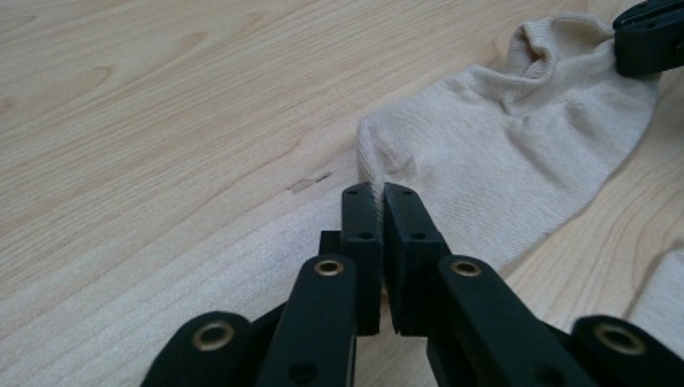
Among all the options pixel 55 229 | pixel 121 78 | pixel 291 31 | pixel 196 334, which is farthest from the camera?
pixel 291 31

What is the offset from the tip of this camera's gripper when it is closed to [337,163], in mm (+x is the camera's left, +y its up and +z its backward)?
(12, 19, -34)

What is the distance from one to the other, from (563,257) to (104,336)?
0.524 ft

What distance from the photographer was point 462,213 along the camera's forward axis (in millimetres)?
121

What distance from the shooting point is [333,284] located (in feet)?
0.22

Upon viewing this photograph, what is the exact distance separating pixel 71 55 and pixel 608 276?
10.16 inches

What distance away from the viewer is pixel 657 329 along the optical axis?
0.11 metres

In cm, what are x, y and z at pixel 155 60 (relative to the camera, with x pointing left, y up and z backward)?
(9.4, 6.7, -17.6)

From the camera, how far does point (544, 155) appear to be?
142 mm

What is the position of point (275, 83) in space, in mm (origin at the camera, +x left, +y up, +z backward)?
(32, 54, -171)

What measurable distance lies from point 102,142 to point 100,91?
0.108ft

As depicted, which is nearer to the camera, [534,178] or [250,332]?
[250,332]

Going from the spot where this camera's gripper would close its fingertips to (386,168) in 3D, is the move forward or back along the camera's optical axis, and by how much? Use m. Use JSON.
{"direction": "forward", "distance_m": 0.021}

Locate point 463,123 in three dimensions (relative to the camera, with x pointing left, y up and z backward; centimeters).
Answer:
(-5.5, 3.1, -15.6)

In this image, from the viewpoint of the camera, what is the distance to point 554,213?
0.13 meters

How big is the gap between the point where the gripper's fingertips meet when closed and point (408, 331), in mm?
41

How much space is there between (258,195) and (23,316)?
0.08m

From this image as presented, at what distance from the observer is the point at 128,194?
0.13 m

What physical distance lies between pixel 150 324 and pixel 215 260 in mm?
27

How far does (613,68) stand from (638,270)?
0.317 ft

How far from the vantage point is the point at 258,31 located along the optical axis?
7.59 inches

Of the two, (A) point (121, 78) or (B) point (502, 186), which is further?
(A) point (121, 78)

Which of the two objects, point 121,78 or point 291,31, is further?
point 291,31

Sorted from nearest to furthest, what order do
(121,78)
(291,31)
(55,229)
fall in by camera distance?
(55,229), (121,78), (291,31)

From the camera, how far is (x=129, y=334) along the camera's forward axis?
108 millimetres

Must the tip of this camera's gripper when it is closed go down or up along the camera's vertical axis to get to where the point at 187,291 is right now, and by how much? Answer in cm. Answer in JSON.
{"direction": "down", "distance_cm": 2.6}

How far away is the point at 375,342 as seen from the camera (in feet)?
0.36
